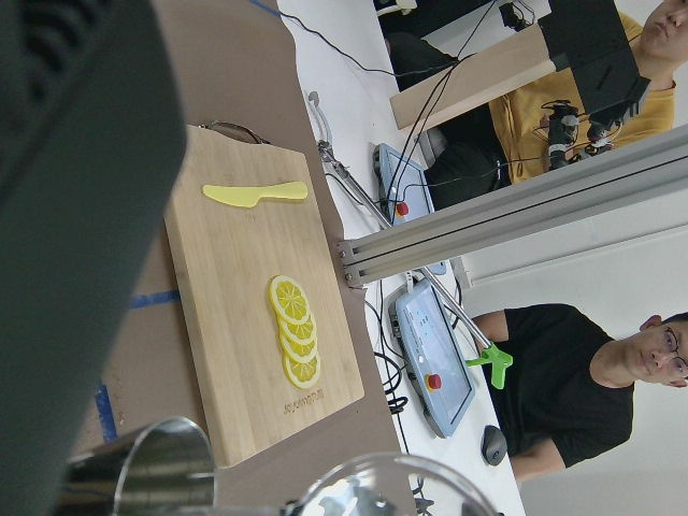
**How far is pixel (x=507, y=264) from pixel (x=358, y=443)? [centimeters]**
My estimate is 203.0 cm.

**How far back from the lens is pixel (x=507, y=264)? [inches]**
That's 97.5 in.

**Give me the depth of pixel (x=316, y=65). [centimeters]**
I'd say 103.4 cm.

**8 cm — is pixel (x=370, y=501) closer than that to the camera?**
no

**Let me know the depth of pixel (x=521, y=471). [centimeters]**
144.2 cm.

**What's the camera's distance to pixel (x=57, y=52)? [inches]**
About 2.7 in.

